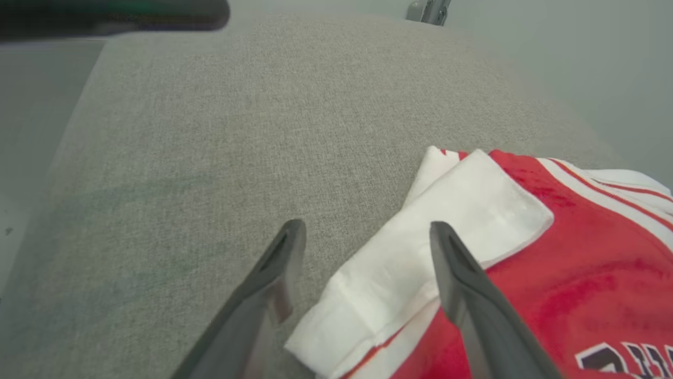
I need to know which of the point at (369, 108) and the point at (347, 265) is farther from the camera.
Of the point at (369, 108) and the point at (347, 265), the one farther from the camera is the point at (369, 108).

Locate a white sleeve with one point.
(395, 276)

